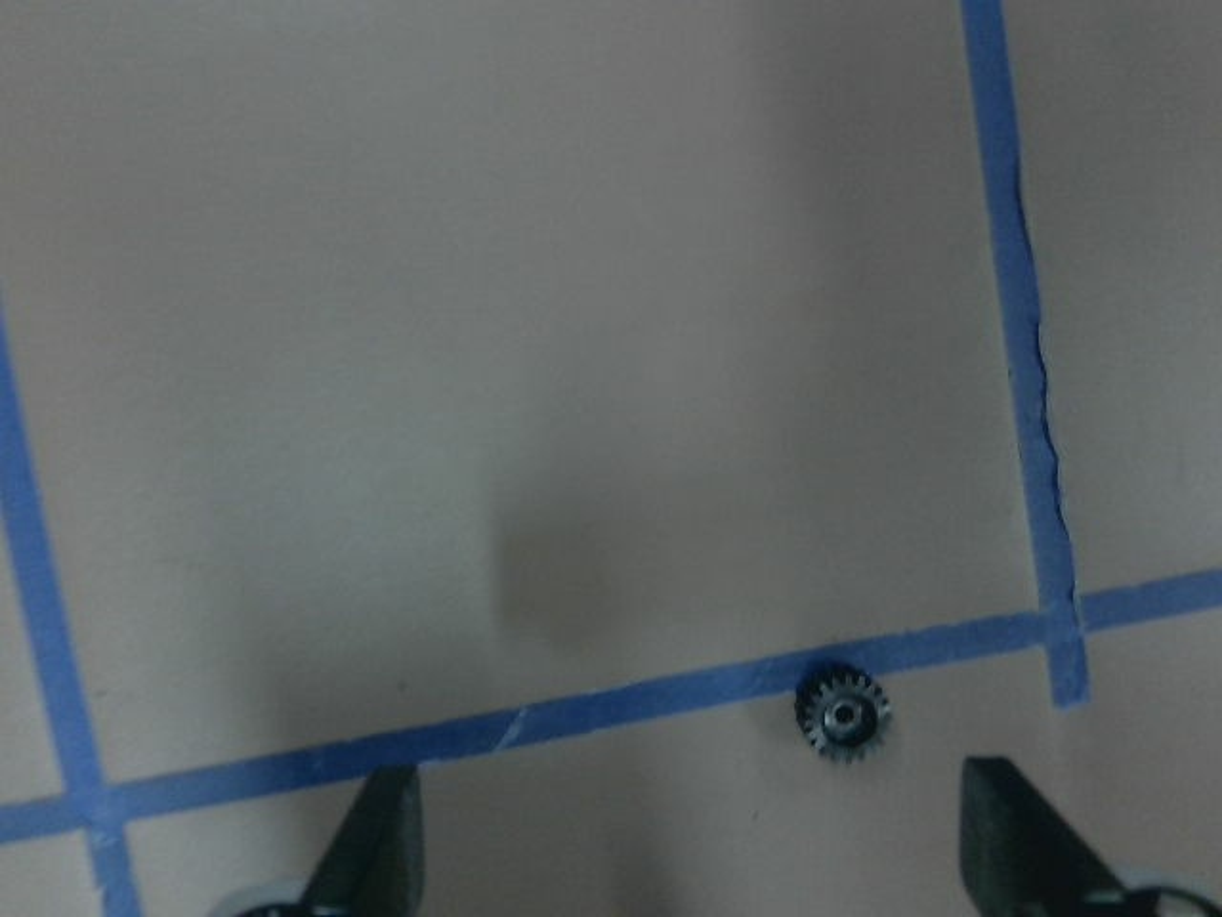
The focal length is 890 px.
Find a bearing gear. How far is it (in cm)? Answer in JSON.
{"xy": [842, 707], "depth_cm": 21.8}
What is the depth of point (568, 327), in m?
0.212
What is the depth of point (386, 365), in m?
0.211
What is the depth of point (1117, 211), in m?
0.215
